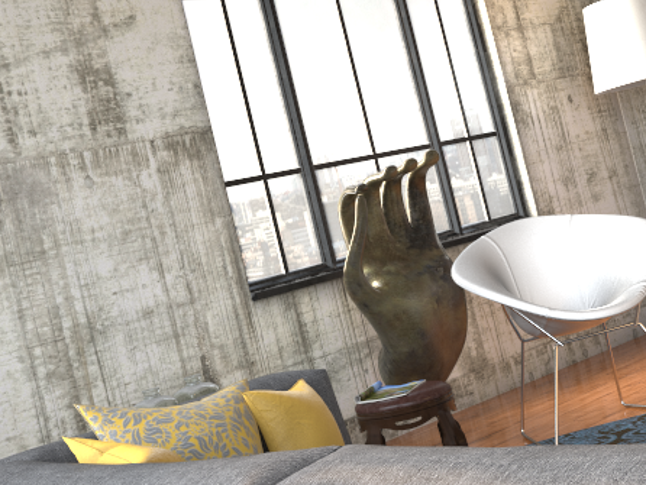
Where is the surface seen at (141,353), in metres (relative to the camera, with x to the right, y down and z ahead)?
(-0.87, 0.53, 6.17)

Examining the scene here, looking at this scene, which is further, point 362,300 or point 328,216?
point 328,216

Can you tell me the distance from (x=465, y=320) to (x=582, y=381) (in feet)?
3.82

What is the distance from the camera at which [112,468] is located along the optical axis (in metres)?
2.58

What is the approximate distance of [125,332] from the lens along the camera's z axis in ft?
20.1

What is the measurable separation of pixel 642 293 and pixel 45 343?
270cm

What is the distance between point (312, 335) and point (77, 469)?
426 centimetres

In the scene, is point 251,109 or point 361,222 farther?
point 251,109

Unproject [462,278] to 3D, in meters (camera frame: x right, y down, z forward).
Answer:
(0.65, 0.16, 5.97)

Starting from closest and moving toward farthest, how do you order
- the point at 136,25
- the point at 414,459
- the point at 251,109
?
the point at 414,459 < the point at 136,25 < the point at 251,109

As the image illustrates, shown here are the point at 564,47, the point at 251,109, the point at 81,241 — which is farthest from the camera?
the point at 564,47

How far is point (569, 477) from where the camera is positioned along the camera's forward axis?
1640 mm

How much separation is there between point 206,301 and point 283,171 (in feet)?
3.27

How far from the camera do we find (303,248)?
7.12 metres

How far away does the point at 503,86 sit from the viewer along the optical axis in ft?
27.6

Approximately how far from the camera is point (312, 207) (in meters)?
7.19

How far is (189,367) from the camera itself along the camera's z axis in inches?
250

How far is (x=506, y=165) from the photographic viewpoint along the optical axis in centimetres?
841

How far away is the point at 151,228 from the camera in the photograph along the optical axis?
632 cm

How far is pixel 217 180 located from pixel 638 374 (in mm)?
2679

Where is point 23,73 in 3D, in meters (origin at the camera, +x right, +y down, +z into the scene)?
(-1.40, -0.80, 5.97)

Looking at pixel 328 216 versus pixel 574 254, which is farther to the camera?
pixel 328 216

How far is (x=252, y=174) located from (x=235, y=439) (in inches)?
154
